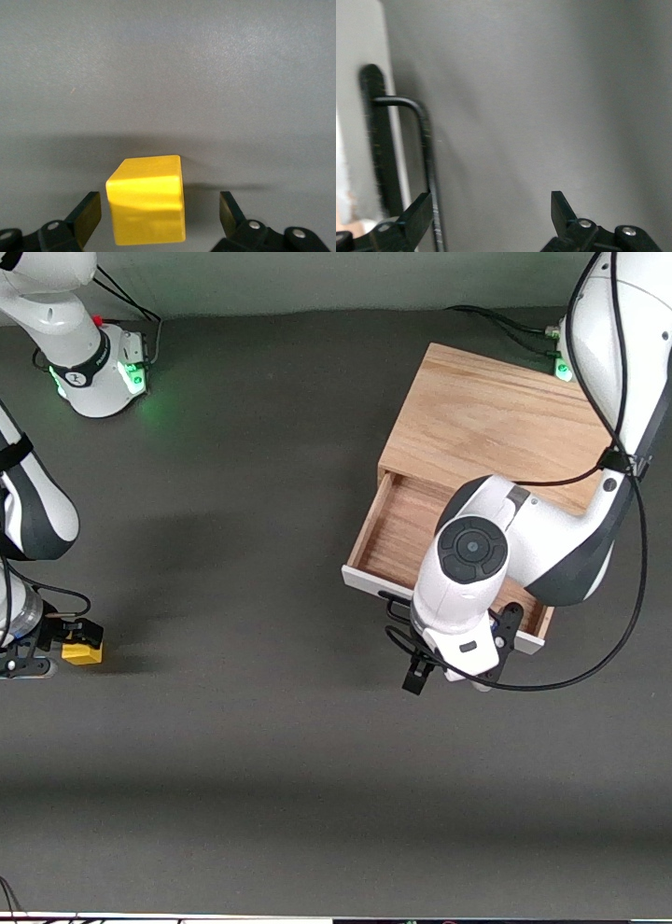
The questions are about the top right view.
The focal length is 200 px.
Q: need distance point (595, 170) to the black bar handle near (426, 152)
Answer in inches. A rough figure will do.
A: 10 inches
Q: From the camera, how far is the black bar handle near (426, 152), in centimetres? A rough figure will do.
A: 15 centimetres
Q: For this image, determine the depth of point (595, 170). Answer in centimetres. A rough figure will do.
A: 31 centimetres
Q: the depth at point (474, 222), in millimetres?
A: 311 millimetres
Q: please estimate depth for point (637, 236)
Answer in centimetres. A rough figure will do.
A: 9 centimetres
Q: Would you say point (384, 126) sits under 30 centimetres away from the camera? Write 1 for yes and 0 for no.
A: 1
